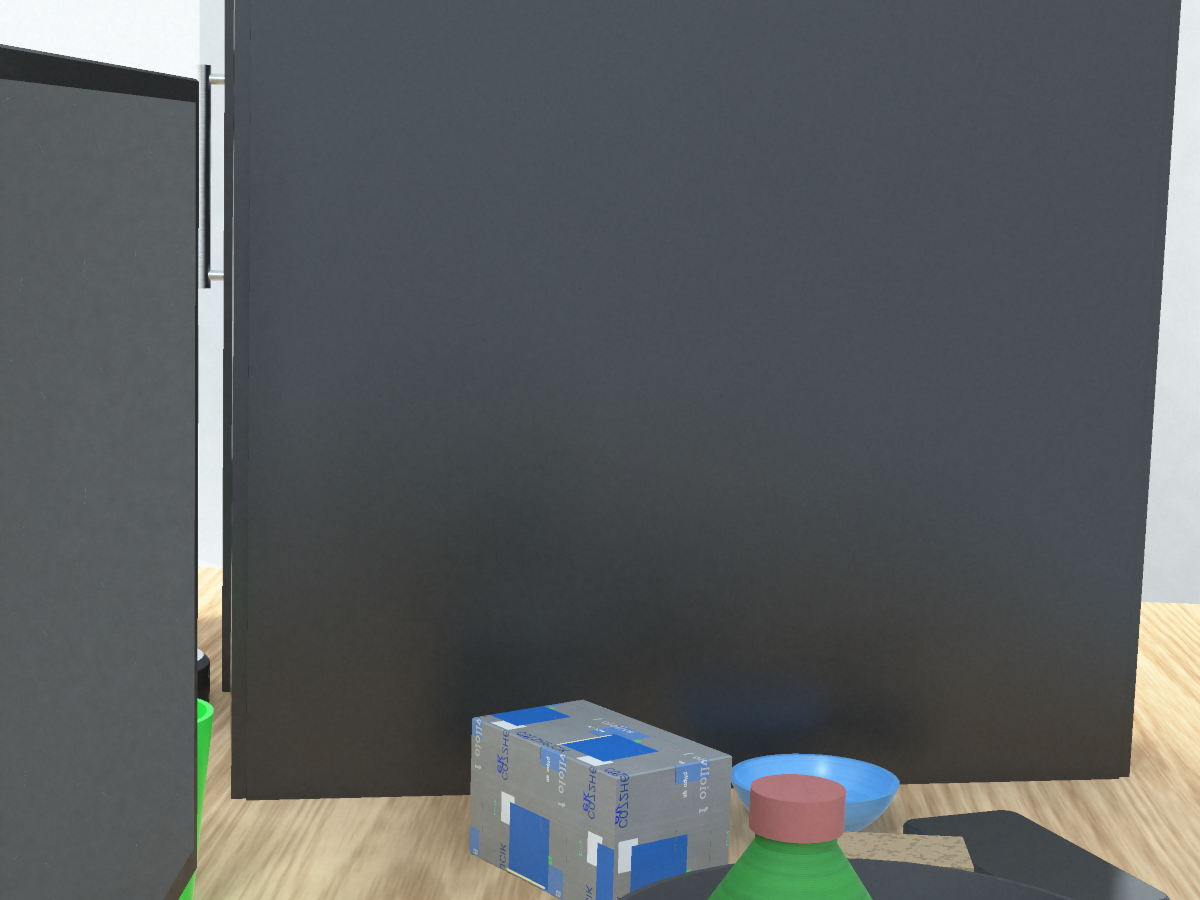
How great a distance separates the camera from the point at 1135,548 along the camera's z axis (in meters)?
1.24

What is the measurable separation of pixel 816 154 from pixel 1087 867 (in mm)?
411

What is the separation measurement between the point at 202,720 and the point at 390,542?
22.8 centimetres

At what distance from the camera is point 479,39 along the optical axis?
112.8 cm

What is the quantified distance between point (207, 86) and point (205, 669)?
1.506 ft

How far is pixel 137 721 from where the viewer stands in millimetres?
718

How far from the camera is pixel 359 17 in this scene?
1116 mm

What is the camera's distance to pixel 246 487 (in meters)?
1.14

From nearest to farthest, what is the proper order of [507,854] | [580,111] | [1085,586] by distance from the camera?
1. [507,854]
2. [580,111]
3. [1085,586]

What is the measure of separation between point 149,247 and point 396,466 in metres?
0.45

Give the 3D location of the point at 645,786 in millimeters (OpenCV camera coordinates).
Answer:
(22, 159, 993)

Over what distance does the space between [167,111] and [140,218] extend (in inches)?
2.20

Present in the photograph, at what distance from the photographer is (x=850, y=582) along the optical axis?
3.966 ft

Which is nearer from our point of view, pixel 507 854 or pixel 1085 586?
pixel 507 854

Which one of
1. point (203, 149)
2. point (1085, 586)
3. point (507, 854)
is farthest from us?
point (203, 149)

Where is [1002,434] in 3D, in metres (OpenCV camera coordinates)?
(0.232, -0.009, 1.212)

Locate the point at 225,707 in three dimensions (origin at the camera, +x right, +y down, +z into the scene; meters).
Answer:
(-0.242, 0.166, 1.356)

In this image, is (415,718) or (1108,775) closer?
(415,718)

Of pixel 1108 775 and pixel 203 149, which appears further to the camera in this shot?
pixel 203 149

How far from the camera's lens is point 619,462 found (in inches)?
46.26

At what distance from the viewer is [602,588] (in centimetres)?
118.4

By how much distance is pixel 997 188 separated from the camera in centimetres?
119.0

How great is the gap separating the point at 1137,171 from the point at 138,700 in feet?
2.35
